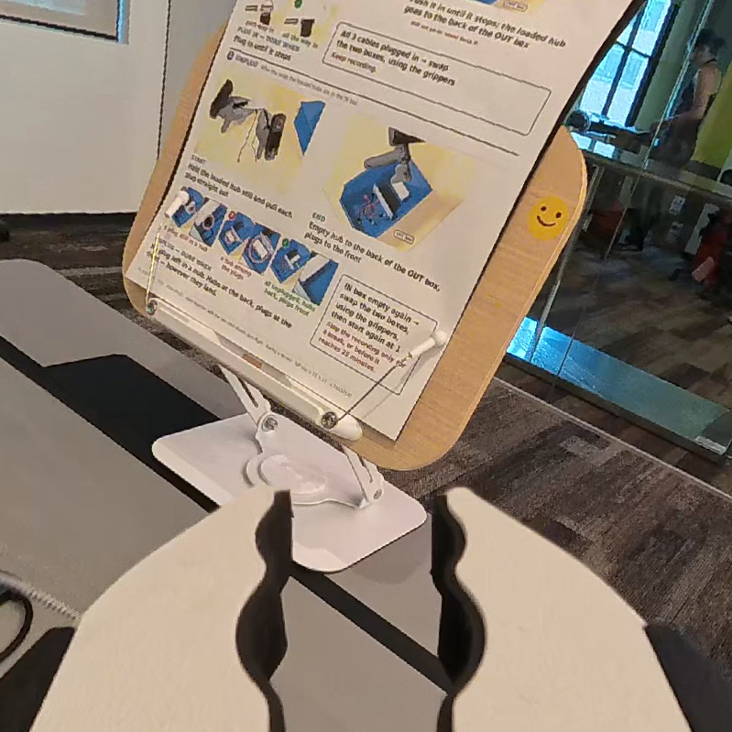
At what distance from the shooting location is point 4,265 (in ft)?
3.20

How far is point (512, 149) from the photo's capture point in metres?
0.49

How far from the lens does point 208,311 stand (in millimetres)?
588

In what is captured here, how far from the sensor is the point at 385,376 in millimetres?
487

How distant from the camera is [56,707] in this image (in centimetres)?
7.6

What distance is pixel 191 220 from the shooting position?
61.6cm

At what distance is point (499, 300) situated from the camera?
0.48 m

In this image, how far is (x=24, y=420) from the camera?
0.67m

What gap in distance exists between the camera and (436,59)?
53.2 centimetres
